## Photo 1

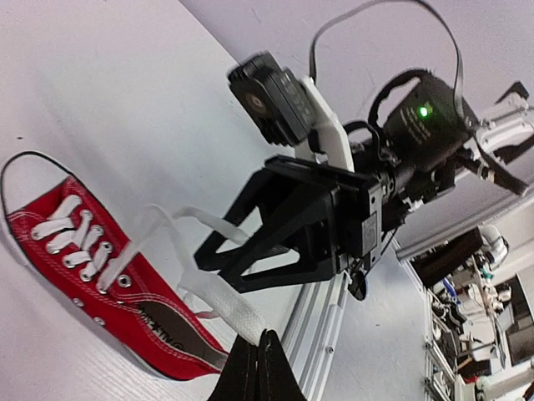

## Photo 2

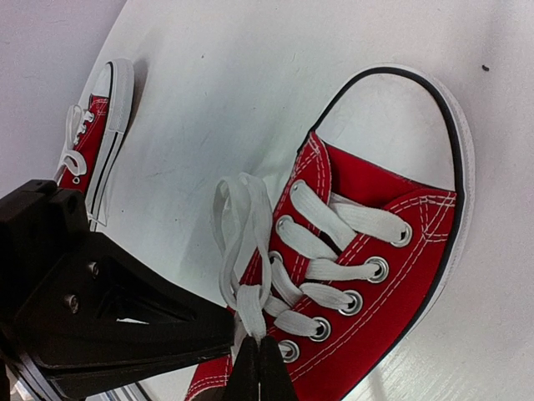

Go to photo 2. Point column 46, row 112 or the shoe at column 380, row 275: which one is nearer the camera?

shoe at column 380, row 275

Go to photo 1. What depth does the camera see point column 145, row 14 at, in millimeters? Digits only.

465

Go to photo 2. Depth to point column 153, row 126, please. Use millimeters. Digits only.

270

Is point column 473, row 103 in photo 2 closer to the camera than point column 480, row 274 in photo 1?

Yes.

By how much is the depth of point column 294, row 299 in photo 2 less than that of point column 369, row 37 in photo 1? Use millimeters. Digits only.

428

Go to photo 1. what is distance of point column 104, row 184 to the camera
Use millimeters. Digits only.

267

